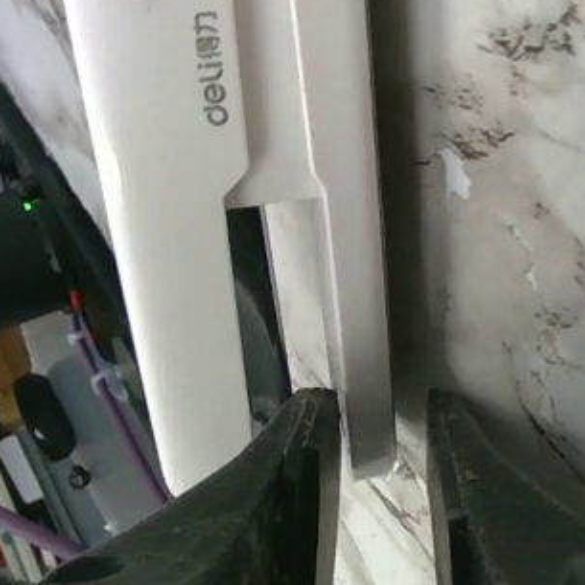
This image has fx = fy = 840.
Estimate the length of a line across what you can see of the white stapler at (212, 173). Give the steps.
Real span ≈ 3.8 cm
Opposite edges: (102, 182), (376, 161)
Span in the image = √((376 − 102)² + (182 − 161)²) = 275 px
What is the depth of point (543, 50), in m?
0.098
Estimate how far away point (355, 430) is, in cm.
14.5
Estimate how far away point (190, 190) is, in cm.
11.6
